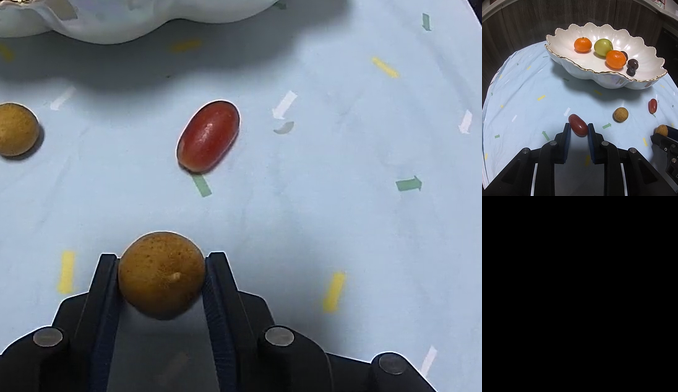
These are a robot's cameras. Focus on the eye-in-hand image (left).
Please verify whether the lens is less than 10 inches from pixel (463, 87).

Yep

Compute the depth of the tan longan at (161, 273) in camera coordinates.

Around 4.2 inches

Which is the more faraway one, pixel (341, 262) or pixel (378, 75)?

Pixel (378, 75)

